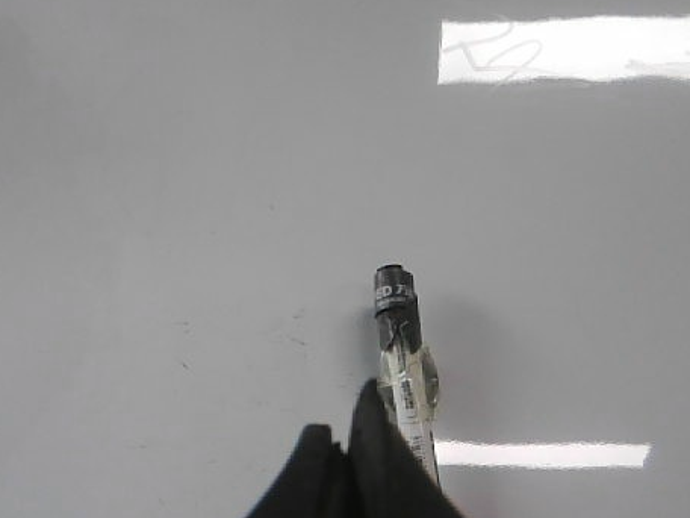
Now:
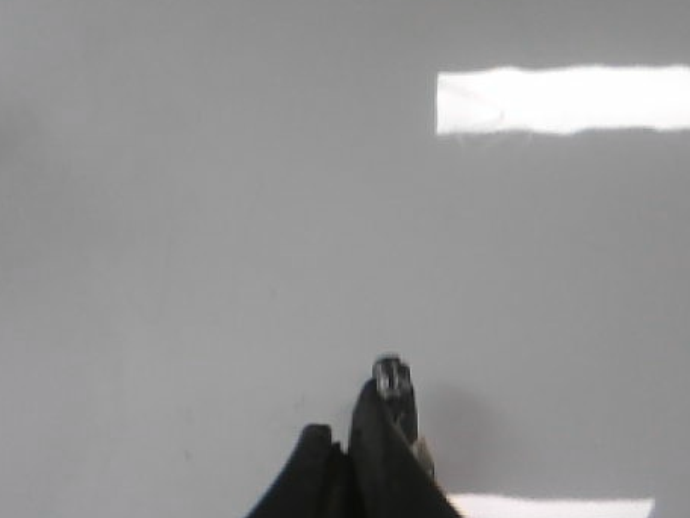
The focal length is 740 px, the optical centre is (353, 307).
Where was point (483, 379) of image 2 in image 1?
[490, 291]
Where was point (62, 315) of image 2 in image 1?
[50, 224]
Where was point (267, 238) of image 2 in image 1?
[263, 145]
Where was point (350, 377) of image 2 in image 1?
[350, 289]
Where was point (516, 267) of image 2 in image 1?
[526, 175]
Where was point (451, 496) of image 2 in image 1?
[455, 409]
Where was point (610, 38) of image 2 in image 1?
out of view
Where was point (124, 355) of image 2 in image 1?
[116, 265]
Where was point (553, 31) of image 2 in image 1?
out of view
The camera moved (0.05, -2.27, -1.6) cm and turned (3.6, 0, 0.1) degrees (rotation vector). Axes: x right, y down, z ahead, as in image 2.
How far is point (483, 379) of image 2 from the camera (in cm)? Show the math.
Match in image 1: (490, 291)
Lens distortion: small
Corrected for the turn = (490, 291) rotated by (-3.6, 0, -0.1) degrees = (490, 337)
Parallax in y = 337 - 379 = -42 px
Pixels from centre = 337 - 307 = 30 px
Depth = (focal length * move down - pixels from centre * move ahead) / parallax = (740 * (-2.27) - 30 * (-1.6)) / (-42) = (-1679.8 - (-48)) / (-42) = -1631.8 / (-42) = 38.9 cm
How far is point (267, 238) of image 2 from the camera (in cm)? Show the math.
Match in image 1: (263, 145)
Lens distortion: small
Corrected for the turn = (263, 145) rotated by (-3.6, 0, -0.1) degrees = (264, 193)
Parallax in y = 193 - 238 = -45 px
Pixels from centre = 193 - 307 = -114 px
Depth = (focal length * move down - pixels from centre * move ahead) / parallax = (740 * (-2.27) - (-114) * (-1.6)) / (-45) = (-1679.8 - 182.4) / (-45) = -1862.2 / (-45) = 41.4 cm
